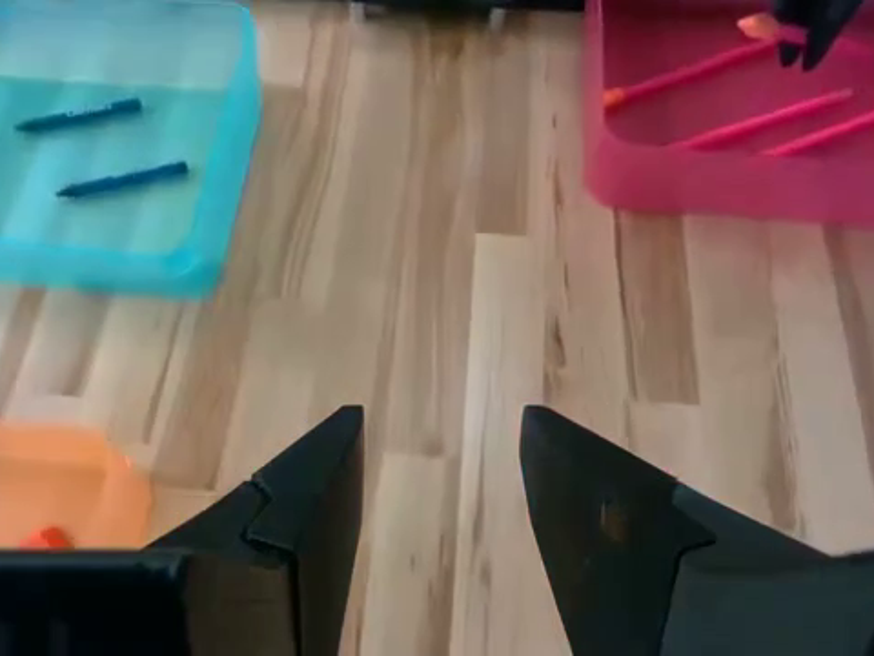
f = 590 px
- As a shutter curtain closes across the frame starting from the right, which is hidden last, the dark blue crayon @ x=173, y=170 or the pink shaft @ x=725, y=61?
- the dark blue crayon
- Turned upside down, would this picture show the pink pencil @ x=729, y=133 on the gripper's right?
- no
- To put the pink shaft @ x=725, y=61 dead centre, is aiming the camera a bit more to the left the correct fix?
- no
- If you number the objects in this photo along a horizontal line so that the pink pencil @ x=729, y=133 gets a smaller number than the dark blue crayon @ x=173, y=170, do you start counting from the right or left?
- right
